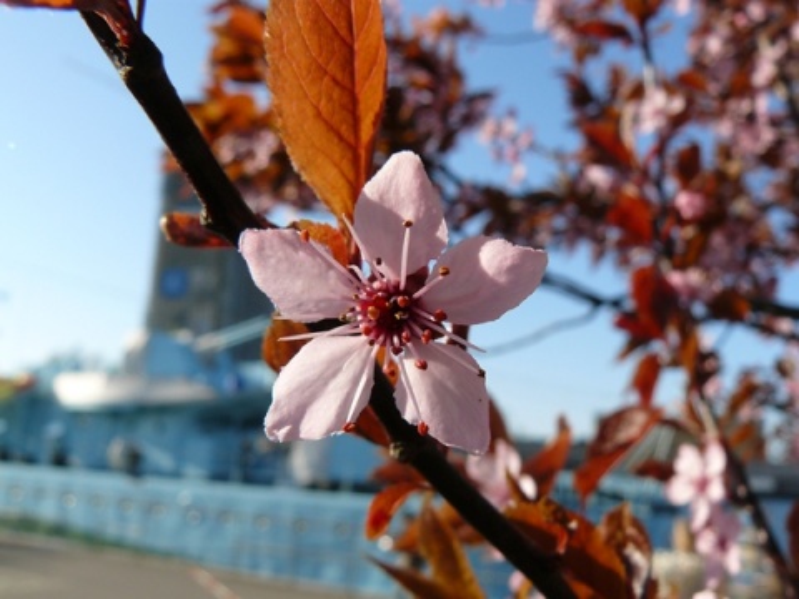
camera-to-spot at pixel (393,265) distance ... 9.3 cm
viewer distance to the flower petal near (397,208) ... 8.9 cm
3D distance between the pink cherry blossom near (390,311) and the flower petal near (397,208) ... 1.0 cm
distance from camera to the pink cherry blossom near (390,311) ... 9.4 cm
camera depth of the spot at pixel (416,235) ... 9.0 cm
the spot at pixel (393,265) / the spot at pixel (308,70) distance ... 1.7 cm
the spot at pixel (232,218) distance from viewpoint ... 8.8 cm
